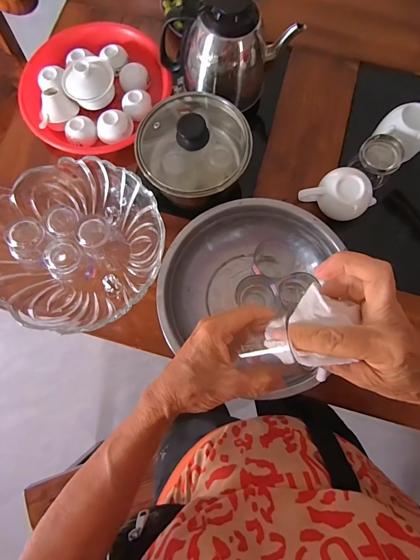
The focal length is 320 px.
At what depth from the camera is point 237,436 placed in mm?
390

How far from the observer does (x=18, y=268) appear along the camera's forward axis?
0.440m

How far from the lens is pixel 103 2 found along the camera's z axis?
2.081ft

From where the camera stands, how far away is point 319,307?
0.829 feet

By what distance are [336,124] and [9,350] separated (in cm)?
127.9

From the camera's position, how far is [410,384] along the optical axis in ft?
0.768

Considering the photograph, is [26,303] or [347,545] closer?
[347,545]

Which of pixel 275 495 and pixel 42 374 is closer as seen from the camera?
pixel 275 495

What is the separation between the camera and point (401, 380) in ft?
0.770

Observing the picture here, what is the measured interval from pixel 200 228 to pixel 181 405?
9.91 inches

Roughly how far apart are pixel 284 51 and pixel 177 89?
21.0 centimetres

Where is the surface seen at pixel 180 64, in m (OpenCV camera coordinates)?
(-0.047, -0.347, 0.510)

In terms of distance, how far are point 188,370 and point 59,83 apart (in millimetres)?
542

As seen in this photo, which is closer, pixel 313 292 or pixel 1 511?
pixel 313 292

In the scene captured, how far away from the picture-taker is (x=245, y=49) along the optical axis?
1.504ft

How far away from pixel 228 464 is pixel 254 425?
0.205 ft

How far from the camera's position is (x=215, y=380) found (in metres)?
0.273

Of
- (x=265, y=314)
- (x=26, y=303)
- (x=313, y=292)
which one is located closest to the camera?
(x=313, y=292)

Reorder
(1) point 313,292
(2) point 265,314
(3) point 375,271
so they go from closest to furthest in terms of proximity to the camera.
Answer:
(3) point 375,271, (1) point 313,292, (2) point 265,314

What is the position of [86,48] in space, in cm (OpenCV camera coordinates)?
(-22.0, -41.1, 55.9)

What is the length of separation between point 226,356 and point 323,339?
84 millimetres

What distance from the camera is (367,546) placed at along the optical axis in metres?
0.228

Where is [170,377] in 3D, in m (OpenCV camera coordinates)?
(-0.034, 0.083, 0.276)
